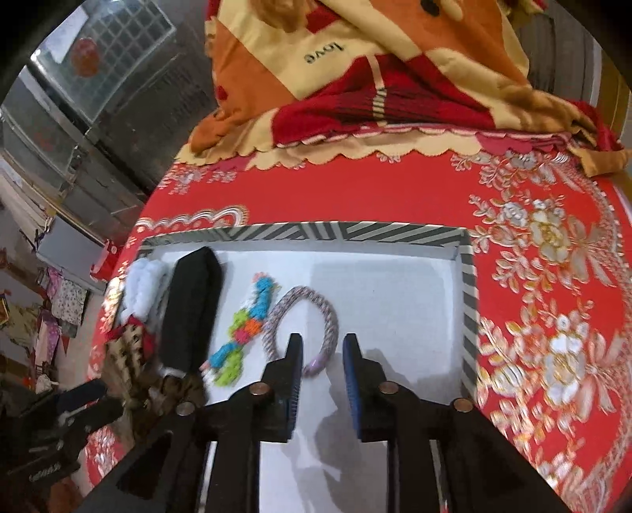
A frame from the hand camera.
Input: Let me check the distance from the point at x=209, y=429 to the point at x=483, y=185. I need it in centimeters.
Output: About 25.3cm, straight-line.
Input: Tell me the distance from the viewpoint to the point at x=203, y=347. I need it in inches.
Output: It's roughly 7.0in from the lens.
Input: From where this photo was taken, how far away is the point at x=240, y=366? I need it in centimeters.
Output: Roughly 17.0cm.
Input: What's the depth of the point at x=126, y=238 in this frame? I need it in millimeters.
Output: Roughly 1558mm.
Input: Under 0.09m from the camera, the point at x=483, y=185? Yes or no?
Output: No.
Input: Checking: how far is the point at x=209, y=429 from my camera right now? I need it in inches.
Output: Roughly 2.5in from the viewpoint.
